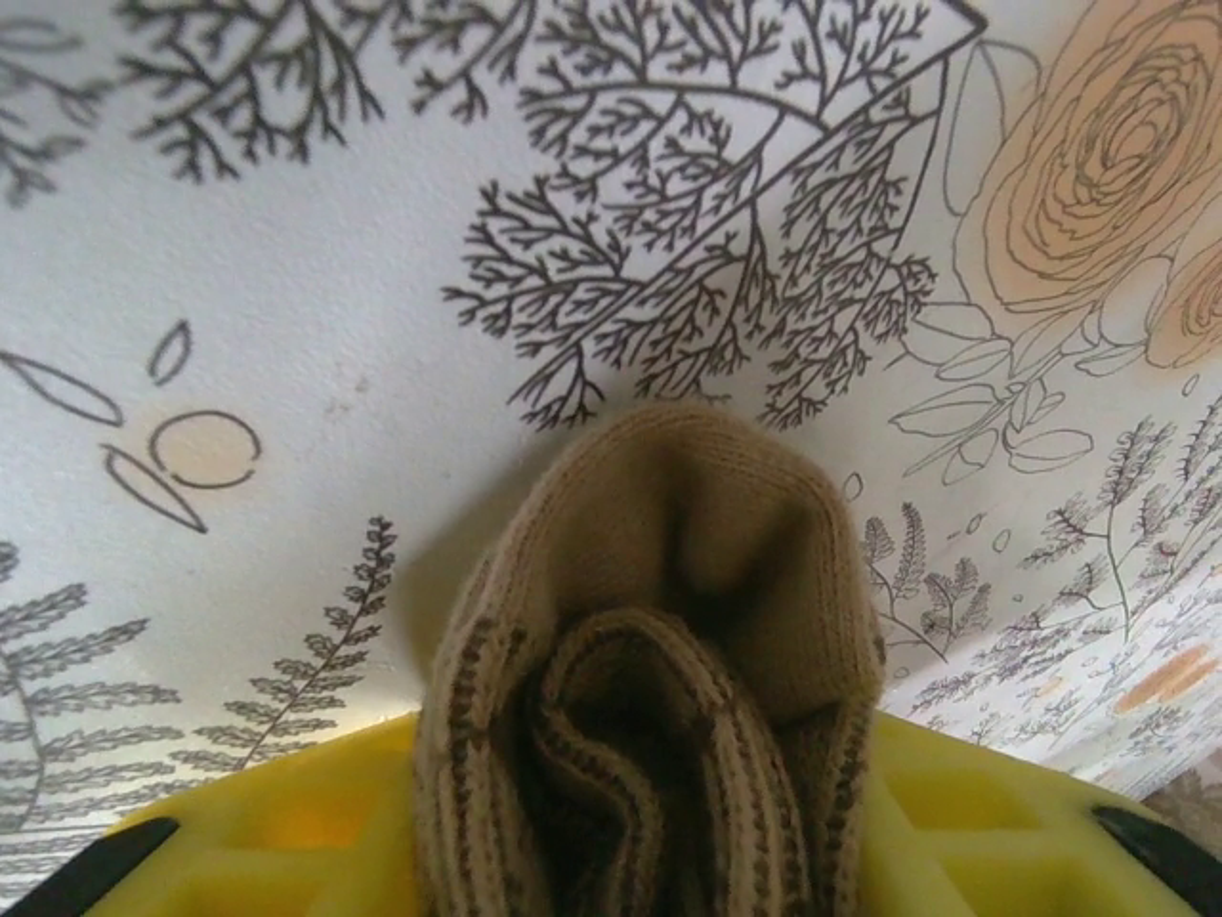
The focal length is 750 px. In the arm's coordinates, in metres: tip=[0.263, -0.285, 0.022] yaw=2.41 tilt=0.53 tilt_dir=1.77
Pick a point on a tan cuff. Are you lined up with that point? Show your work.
Tan cuff: at (659, 574)
Going straight down, the gripper lands at: (602, 675)
Gap right in the picture ≈ 0.006 m
Gap up in the picture ≈ 0.024 m
Picture right, in the arm's axes = (cos(yaw), sin(yaw)) = (cos(2.41), sin(2.41)) = (-0.744, 0.668)
Picture up, in the arm's axes = (-sin(yaw), cos(yaw)) = (-0.668, -0.744)
Move = gap right × picture right + gap up × picture up = 0.006 × (-0.744, 0.668) + 0.024 × (-0.668, -0.744) = (-0.020, -0.014) m
New position = tip + move = (0.263, -0.285) + (-0.020, -0.014) = (0.243, -0.299) m
Length of the move = √((-0.020)² + (-0.014)²) = 0.024 m
Lined up (within 0.02 m)? 0.024 ≥ 0.02, so no
